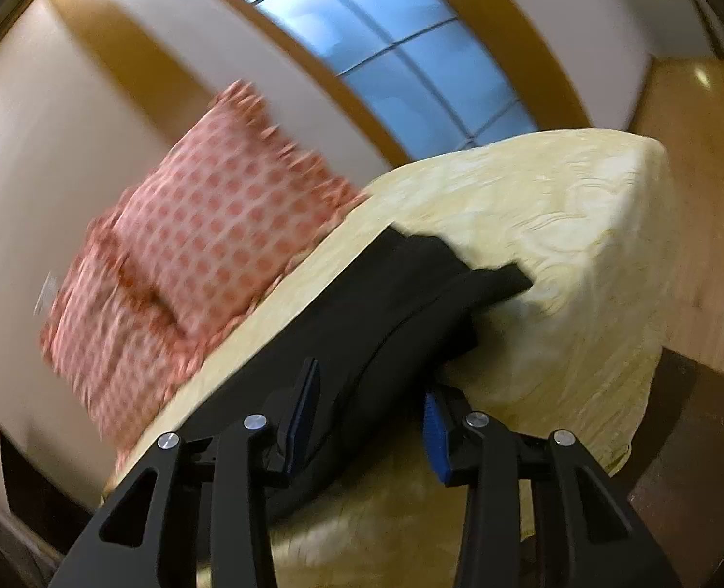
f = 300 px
**Question:** what's the real distance the surface at (312,164) to the surface at (509,337)
(in cm)
**Answer:** around 53.5 cm

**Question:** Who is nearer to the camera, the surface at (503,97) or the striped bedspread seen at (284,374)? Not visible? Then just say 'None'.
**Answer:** None

**Question:** For this image, determine the depth of the surface at (576,417). (in cm)
**Answer:** around 8.8 cm

